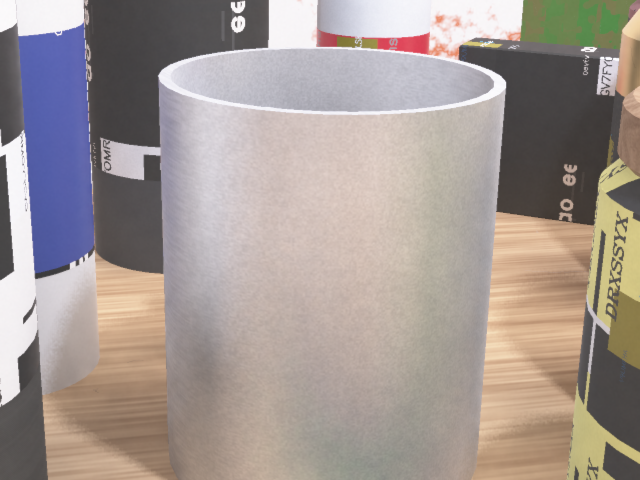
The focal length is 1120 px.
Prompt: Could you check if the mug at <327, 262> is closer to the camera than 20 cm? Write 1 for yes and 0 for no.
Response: 0

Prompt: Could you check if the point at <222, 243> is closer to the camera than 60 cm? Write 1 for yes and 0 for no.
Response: 1

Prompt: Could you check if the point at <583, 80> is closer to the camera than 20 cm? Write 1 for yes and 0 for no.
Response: 0

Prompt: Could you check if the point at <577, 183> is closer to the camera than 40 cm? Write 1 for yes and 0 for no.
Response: 0

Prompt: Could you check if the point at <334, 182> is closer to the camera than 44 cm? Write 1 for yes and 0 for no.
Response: 1

